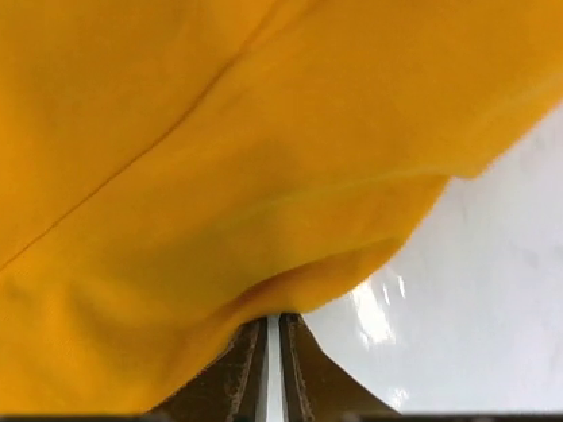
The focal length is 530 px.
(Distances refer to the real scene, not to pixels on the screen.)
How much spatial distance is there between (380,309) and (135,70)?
0.311 ft

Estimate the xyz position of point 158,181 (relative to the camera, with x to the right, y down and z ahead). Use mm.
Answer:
(-32, -8, 138)

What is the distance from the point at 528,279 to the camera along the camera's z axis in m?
0.159

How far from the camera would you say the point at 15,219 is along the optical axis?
143 millimetres

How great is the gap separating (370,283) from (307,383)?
68mm

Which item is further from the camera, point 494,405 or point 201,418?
point 494,405

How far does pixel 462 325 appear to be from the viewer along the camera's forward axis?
15.9 centimetres

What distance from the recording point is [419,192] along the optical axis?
14.5cm

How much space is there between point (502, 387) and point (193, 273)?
0.344ft

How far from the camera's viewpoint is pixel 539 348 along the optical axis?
16.3 cm

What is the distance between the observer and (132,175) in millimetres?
139

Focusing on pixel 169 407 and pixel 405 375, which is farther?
pixel 405 375

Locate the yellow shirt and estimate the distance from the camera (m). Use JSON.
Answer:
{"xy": [122, 124], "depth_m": 0.140}

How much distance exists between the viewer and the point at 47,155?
0.460 ft

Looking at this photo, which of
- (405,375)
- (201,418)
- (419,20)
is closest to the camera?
(201,418)

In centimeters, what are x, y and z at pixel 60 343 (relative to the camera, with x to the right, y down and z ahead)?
(-6.3, 3.7, 14.6)

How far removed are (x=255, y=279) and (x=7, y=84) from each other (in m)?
0.081

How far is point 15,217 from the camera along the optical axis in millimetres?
143
